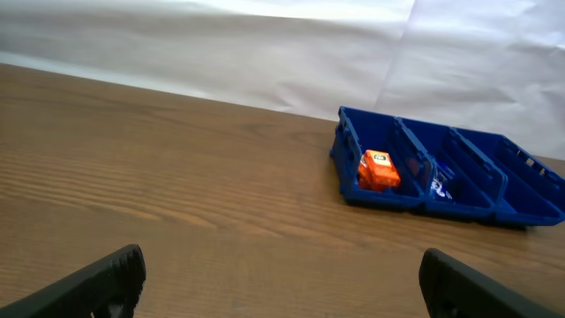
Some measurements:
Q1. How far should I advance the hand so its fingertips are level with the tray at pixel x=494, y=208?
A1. Approx. 25.4 centimeters.

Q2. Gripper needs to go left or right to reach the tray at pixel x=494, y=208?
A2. The tray at pixel x=494, y=208? right.

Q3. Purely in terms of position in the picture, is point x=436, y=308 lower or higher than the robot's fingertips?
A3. Point x=436, y=308 is lower in the picture.

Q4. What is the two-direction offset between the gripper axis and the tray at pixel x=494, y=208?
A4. Shift 27.3 centimeters right and 15.0 centimeters down.

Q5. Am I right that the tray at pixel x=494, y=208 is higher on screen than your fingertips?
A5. Yes.

